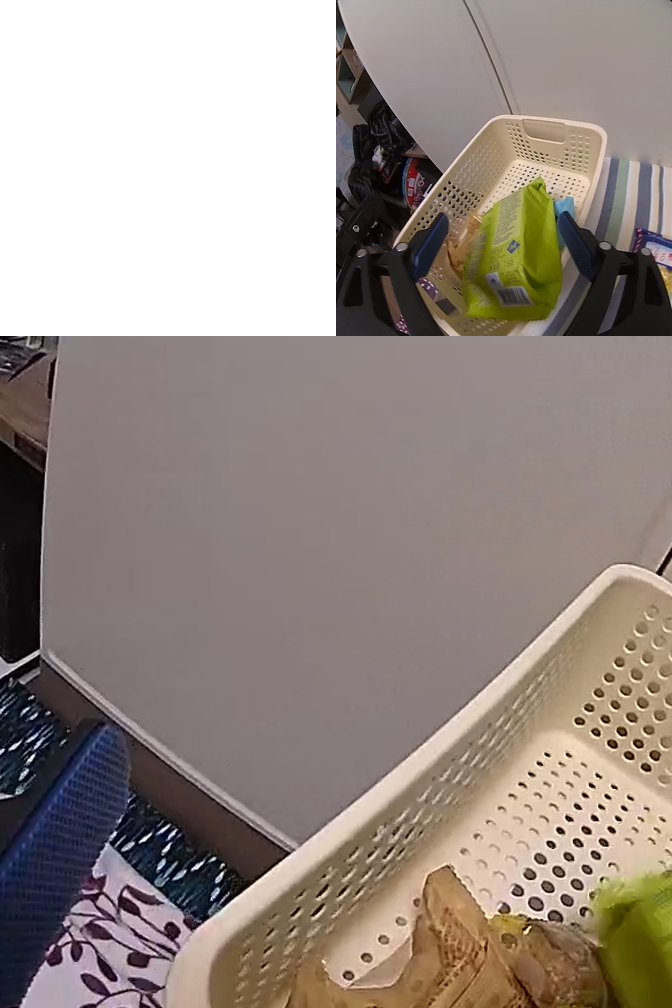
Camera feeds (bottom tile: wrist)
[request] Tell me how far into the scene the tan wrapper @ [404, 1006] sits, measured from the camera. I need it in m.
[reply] ~0.220 m.
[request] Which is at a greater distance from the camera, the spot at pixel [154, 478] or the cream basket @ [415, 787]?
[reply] The spot at pixel [154, 478].
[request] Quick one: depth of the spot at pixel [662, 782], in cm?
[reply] ~34.7 cm.
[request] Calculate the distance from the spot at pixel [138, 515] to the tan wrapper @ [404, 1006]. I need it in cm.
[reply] ~40.9 cm.
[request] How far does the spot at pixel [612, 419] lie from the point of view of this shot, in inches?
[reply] ~12.0 in.
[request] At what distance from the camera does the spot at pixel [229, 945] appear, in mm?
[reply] ~154 mm.
